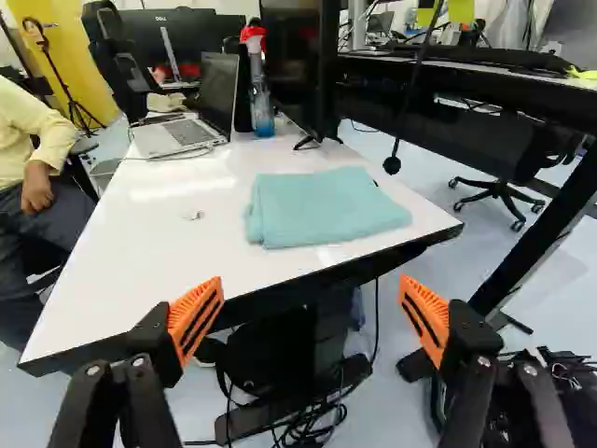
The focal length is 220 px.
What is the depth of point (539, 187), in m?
1.937
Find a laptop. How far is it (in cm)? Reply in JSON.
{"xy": [187, 132], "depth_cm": 72.0}
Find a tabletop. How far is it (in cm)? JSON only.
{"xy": [112, 279], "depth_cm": 27.4}
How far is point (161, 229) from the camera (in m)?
0.356
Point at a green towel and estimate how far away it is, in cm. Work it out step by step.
Pixel: (322, 206)
Opposite edges: (244, 213), (392, 200)
Span in pixels = sqrt((392 - 244)^2 + (213 - 200)^2) = 149 px
Physical span ≈ 26.9 cm
Depth = focal length * physical span / span in pixels = 220 * 26.9 / 149 = 39.7 cm
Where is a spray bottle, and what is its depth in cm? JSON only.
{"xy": [261, 106], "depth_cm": 67.8}
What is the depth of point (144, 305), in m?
0.248
